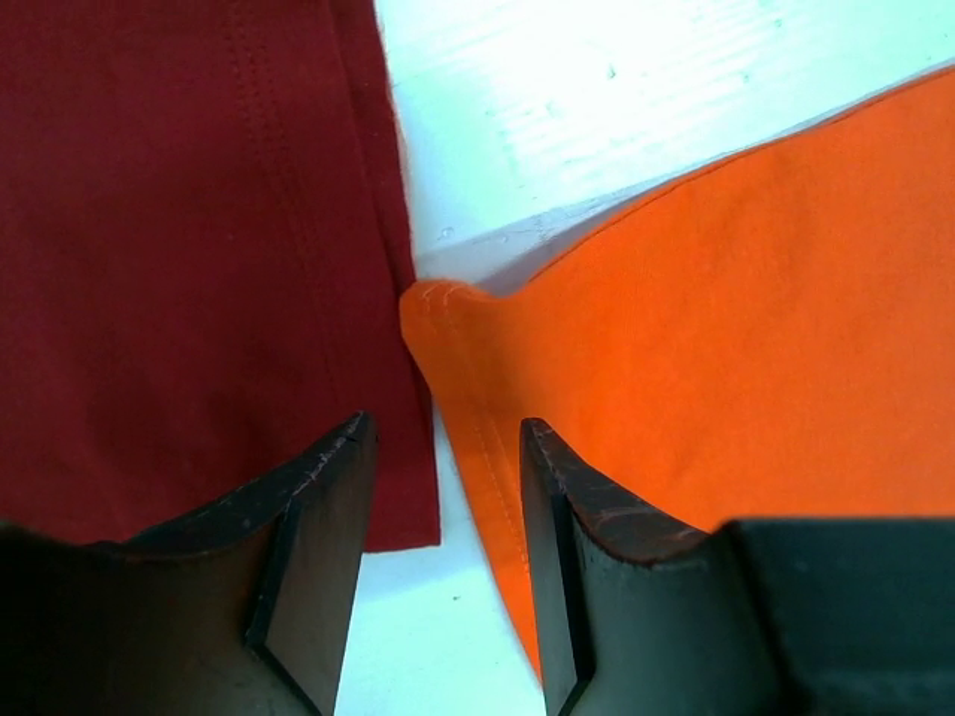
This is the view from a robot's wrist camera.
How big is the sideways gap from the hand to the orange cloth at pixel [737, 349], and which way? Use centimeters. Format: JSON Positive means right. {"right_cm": 8.7}
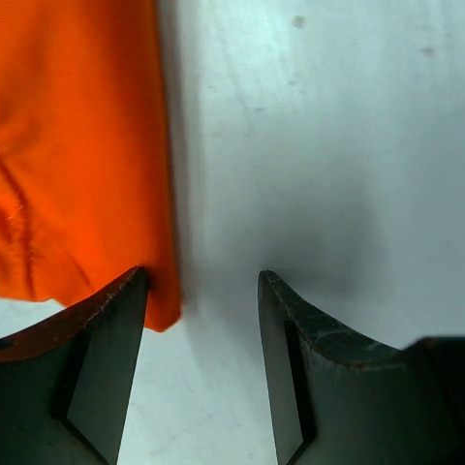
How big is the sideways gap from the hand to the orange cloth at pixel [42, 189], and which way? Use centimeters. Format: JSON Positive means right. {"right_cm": -6.1}
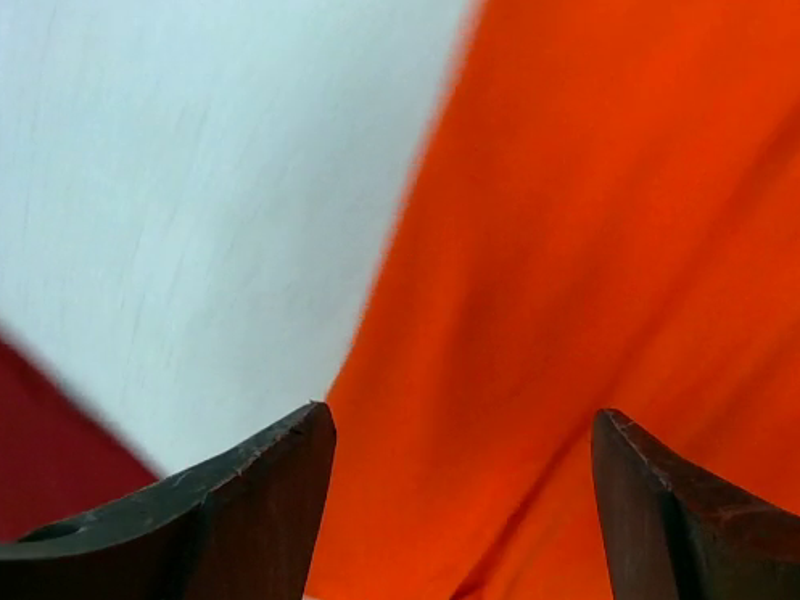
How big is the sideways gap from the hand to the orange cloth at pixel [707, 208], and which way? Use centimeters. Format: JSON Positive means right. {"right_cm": 7.5}
